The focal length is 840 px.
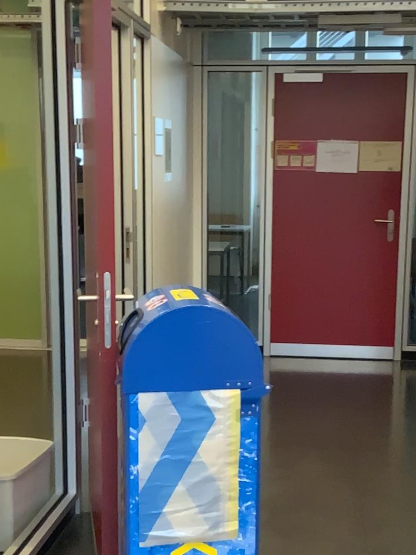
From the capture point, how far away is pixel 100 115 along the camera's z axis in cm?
331

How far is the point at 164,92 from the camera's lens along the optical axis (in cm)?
488

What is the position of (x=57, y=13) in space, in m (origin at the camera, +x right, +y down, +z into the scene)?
(-0.56, -0.98, 3.17)

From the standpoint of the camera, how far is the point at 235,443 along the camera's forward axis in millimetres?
2235

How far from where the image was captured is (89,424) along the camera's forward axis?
11.1 ft

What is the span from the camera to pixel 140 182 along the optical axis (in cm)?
473

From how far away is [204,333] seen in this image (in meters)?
2.20

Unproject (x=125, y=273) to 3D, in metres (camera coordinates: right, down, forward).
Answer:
(-0.46, -0.02, 4.65)

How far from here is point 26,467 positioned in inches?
127

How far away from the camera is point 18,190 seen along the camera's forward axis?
321cm

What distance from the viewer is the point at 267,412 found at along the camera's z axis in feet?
15.8
